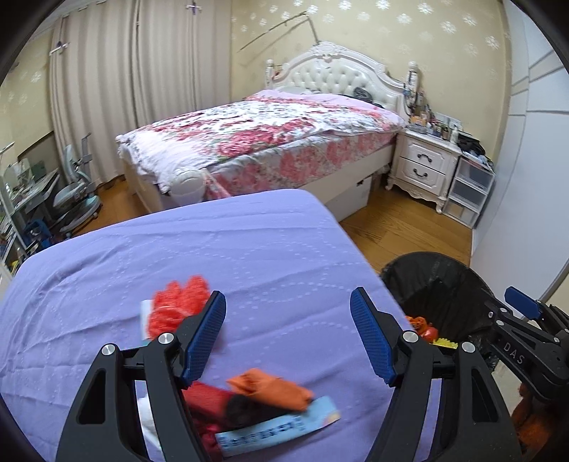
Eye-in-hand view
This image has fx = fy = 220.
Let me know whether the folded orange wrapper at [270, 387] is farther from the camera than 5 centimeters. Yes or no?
Yes.
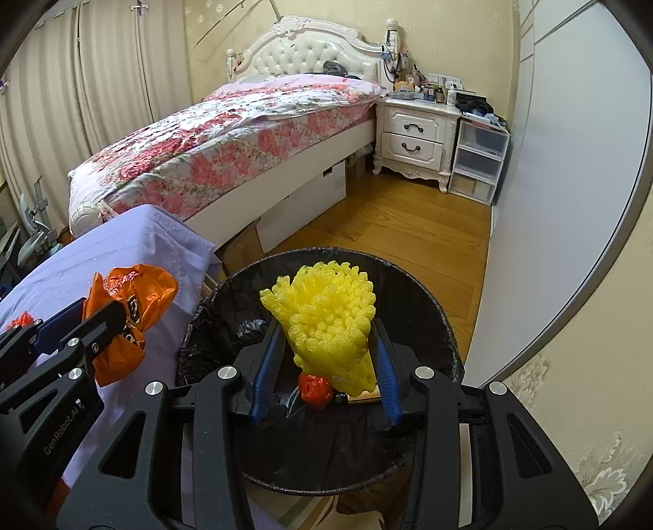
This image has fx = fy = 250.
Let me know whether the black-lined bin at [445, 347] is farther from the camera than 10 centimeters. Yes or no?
Yes.
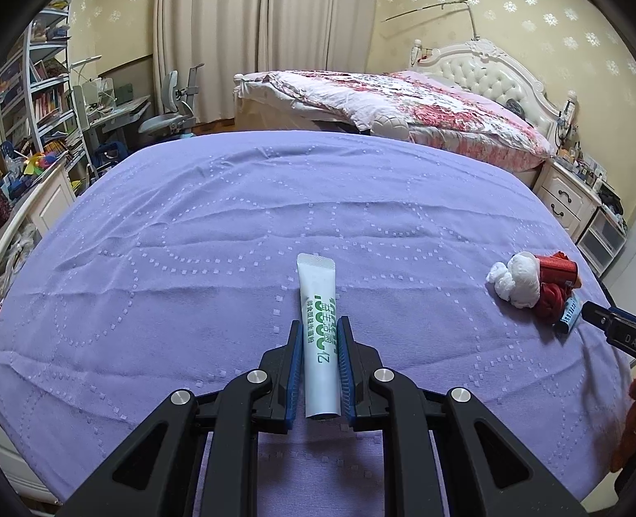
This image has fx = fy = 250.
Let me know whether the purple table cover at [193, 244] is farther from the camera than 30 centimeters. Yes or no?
No.
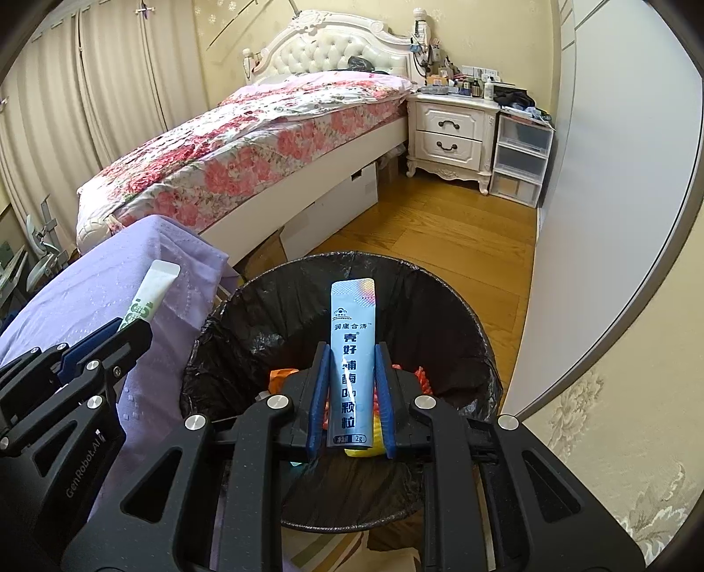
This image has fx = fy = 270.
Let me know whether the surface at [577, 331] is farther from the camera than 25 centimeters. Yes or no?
Yes.
